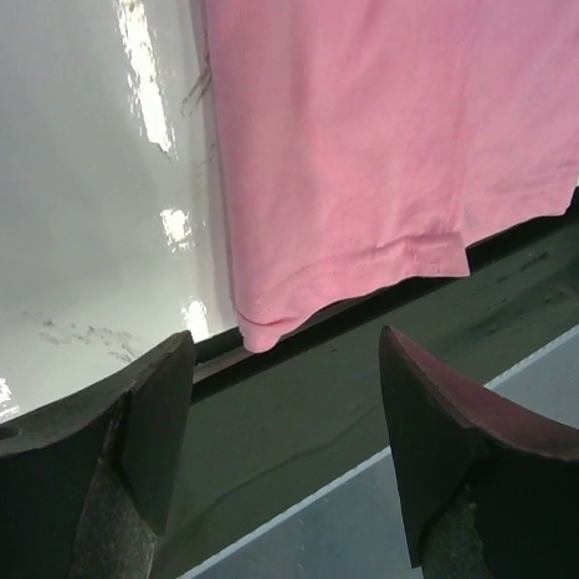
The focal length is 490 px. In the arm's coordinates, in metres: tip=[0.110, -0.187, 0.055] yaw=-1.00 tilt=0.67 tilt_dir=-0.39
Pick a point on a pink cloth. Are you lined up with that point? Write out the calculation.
Pink cloth: at (401, 119)
Going straight down, the gripper lands at: (213, 277)
Offset right in the picture ≈ 0.088 m
Offset up in the picture ≈ 0.049 m
Picture right, in the arm's axes = (cos(yaw), sin(yaw)) = (cos(-1.00), sin(-1.00)) = (0.540, -0.841)
Picture up, in the arm's axes = (-sin(yaw), cos(yaw)) = (0.841, 0.540)
Move = offset right × picture right + offset up × picture up = 0.088 × (0.540, -0.841) + 0.049 × (0.841, 0.540) = (0.089, -0.048) m
Target = tip + move = (0.110, -0.187) + (0.089, -0.048) = (0.199, -0.235) m
Distance to move = √(0.089² + (-0.048)²) = 0.101 m
Lined up (within 0.02 m)? 0.101 ≥ 0.02, so no
